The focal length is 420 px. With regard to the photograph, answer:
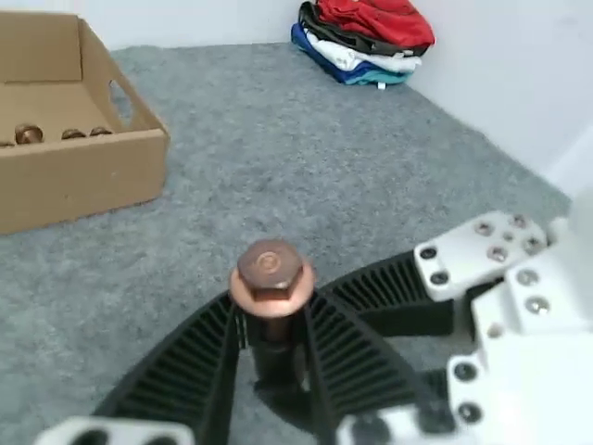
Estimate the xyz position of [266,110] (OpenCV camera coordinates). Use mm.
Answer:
(-19, -95, 375)

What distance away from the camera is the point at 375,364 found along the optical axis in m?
0.086

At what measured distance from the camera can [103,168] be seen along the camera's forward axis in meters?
0.250

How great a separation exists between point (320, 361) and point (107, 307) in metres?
0.168

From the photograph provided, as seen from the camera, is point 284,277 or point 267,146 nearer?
point 284,277

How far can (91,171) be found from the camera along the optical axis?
24.7 centimetres

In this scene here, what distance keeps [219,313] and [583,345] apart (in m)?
0.084

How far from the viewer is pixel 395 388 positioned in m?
0.079

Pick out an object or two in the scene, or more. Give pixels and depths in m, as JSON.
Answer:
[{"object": "copper bolt", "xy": [270, 271], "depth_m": 0.107}]

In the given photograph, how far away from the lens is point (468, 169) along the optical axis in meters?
0.471

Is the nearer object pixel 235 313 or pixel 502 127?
pixel 235 313

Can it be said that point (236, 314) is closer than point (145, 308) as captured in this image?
Yes

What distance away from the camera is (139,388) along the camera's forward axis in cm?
8.2

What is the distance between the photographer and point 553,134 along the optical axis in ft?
1.790

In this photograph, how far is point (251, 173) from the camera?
1.065 feet

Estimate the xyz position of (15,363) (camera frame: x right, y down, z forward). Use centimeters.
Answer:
(-12.4, 6.6, 19.2)

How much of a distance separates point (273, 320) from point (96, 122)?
25.9 cm

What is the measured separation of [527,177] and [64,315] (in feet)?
1.700
